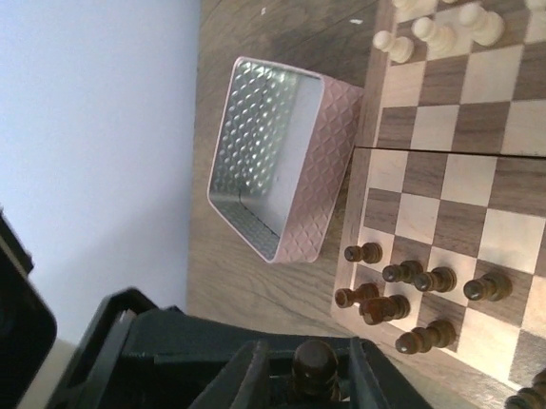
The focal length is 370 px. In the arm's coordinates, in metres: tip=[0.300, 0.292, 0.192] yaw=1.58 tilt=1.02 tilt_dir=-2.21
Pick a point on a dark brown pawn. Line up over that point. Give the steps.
Dark brown pawn: pixel (438, 335)
Going straight down, the gripper lands at: (308, 362)
Error right in the picture ≈ -0.054 m, after correcting for the viewing angle (in raw pixels, the point is right of the landing spot)
Error up in the picture ≈ -0.016 m, after correcting for the viewing angle (in raw pixels, the point is above the landing spot)
Picture right, in the arm's axes = (cos(yaw), sin(yaw)) = (cos(1.58), sin(1.58)) = (-0.009, 1.000)
Picture up, in the arm's axes = (-sin(yaw), cos(yaw)) = (-1.000, -0.009)
Move = error right · picture right + error up · picture up = -0.054 · (-0.009, 1.000) + (-0.016) · (-1.000, -0.009) = (0.016, -0.054) m
New position = tip + move = (0.300, 0.292) + (0.016, -0.054) = (0.316, 0.238) m
Length of the move = √(0.016² + (-0.054)²) = 0.056 m
Lined up before moving (within 0.02 m)? 0.056 ≥ 0.02, so no
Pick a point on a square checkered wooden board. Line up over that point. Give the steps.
Square checkered wooden board: pixel (529, 94)
Going straight down, the gripper lands at: (308, 362)
Error right in the picture ≈ 0.001 m
Error up in the picture ≈ 0.114 m
Picture right, in the arm's axes = (cos(yaw), sin(yaw)) = (cos(1.58), sin(1.58)) = (-0.009, 1.000)
Picture up, in the arm's axes = (-sin(yaw), cos(yaw)) = (-1.000, -0.009)
Move = error right · picture right + error up · picture up = 0.001 · (-0.009, 1.000) + 0.114 · (-1.000, -0.009) = (-0.114, 0.000) m
New position = tip + move = (0.300, 0.292) + (-0.114, 0.000) = (0.186, 0.292) m
Length of the move = √((-0.114)² + 0.000²) = 0.114 m
Lined up before moving (within 0.02 m)? 0.114 ≥ 0.02, so no
